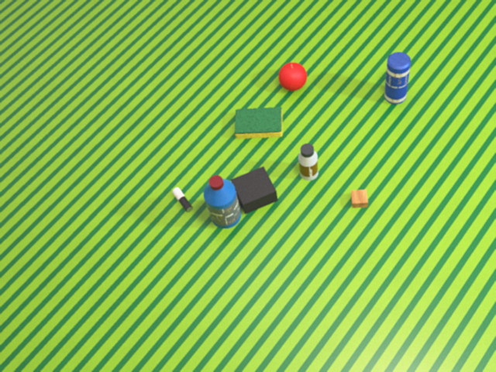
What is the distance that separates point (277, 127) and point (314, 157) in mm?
161

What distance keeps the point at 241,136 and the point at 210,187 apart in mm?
254

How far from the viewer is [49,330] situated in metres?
1.41

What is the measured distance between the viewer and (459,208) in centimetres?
144.7

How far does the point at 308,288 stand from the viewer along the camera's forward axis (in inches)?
54.74

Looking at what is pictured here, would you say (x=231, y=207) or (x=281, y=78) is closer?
(x=231, y=207)

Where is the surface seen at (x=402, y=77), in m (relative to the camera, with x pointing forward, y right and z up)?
(1.529, 0.356, 0.251)

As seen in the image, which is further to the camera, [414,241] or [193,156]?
[193,156]

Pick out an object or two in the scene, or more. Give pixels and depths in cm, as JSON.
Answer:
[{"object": "box", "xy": [254, 190], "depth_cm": 148.3}, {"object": "bottle", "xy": [222, 202], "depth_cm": 140.3}]

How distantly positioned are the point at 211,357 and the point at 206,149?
0.52m

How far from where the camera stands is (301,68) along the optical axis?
163.7cm

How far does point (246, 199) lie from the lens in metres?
1.47

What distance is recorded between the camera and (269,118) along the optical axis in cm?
160.9

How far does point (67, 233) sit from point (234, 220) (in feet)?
1.29

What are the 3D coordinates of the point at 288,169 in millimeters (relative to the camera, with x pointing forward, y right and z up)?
(1554, 95, 39)

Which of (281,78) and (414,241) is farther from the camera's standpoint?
(281,78)

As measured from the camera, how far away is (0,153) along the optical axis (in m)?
1.68

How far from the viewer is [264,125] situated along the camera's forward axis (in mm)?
1600
